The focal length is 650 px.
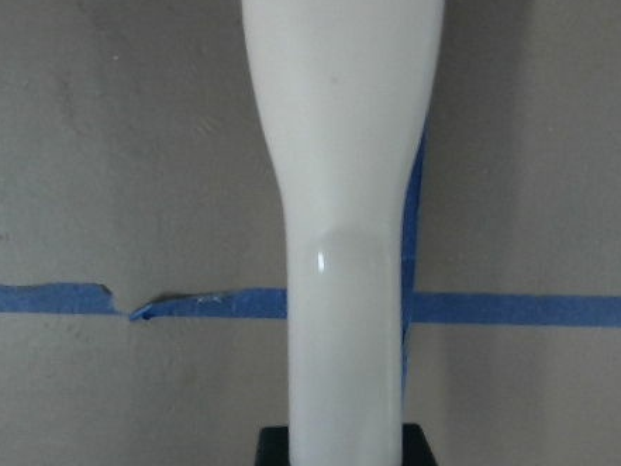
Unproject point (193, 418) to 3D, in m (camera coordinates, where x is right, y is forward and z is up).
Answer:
(-0.037, 0.204, -0.058)

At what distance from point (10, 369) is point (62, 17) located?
106 mm

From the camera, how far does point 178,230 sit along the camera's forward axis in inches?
7.26

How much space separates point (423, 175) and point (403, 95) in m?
0.068

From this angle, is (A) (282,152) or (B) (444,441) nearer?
(A) (282,152)

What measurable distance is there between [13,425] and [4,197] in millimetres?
75

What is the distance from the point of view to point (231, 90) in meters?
0.173

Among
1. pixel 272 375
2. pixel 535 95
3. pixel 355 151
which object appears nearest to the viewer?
pixel 355 151

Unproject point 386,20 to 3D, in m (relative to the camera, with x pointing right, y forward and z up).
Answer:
(0.013, 0.111, 0.036)

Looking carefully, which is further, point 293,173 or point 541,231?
point 541,231

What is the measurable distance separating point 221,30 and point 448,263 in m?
0.090

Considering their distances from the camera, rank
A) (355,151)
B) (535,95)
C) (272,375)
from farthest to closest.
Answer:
(272,375), (535,95), (355,151)

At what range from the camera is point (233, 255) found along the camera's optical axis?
18.7 centimetres

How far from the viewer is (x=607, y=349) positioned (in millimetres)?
198

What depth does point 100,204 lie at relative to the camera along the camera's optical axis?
18.2 cm

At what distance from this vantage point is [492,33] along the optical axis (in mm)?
169

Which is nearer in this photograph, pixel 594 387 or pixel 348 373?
pixel 348 373

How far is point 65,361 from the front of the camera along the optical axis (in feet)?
0.646

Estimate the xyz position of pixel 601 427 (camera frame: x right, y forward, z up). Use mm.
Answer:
(91, 207, -61)

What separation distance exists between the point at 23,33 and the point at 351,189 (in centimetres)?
10.6

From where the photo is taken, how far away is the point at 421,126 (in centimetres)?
12.2

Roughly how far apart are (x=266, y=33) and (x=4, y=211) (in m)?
0.107

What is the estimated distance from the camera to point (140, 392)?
0.201 meters
